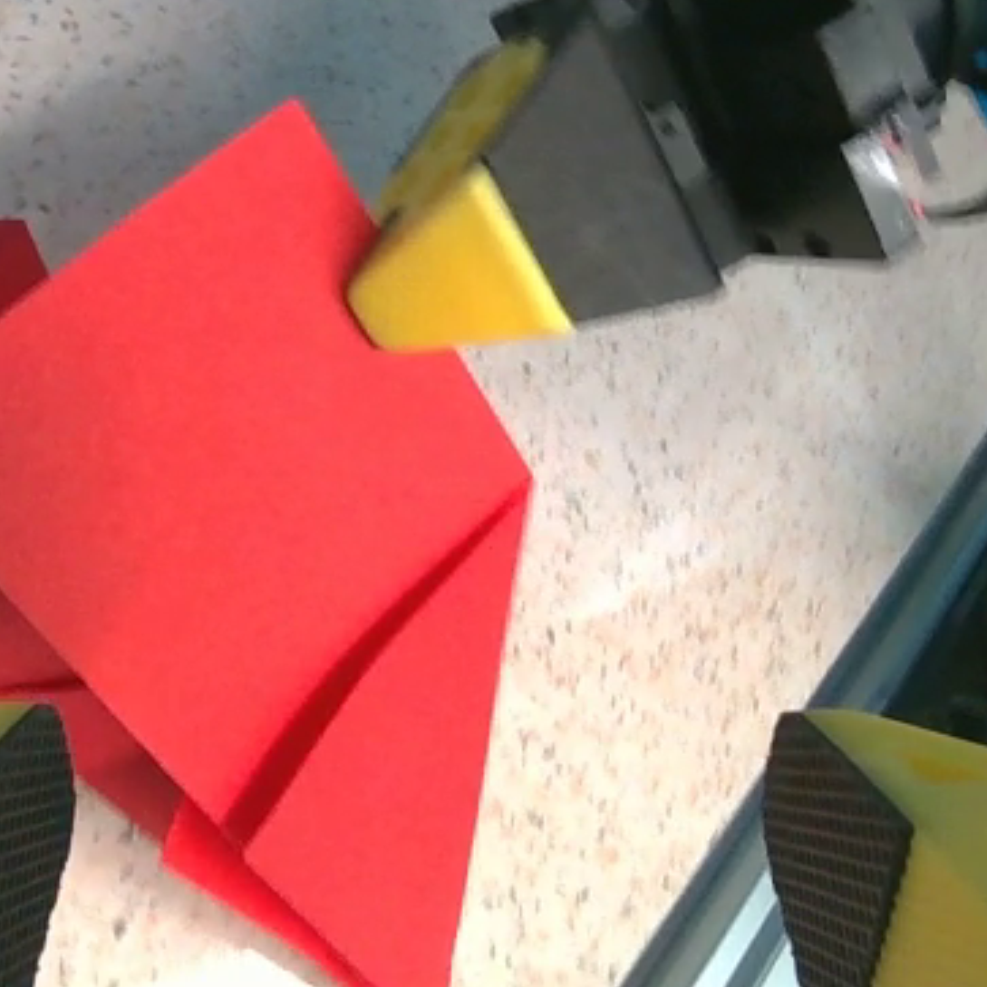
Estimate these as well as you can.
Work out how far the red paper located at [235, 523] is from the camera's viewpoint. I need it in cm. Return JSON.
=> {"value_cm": 19.2}
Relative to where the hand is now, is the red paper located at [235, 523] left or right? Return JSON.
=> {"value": "left"}
